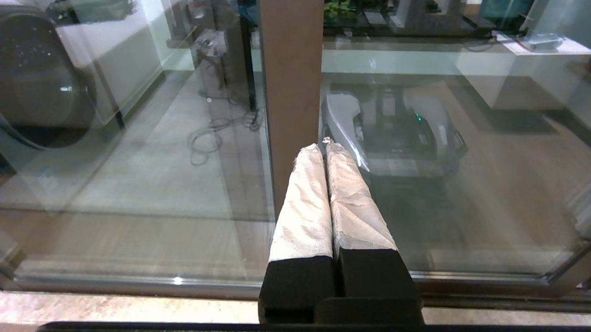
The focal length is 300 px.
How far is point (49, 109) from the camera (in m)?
0.533
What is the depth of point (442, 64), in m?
0.473
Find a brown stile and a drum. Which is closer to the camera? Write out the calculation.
Brown stile: at (291, 83), depth ≈ 45.2 cm
Drum: at (37, 88), depth ≈ 50.4 cm
Comparison: 45.2 < 50.4
Closer: brown stile
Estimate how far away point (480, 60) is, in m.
0.465
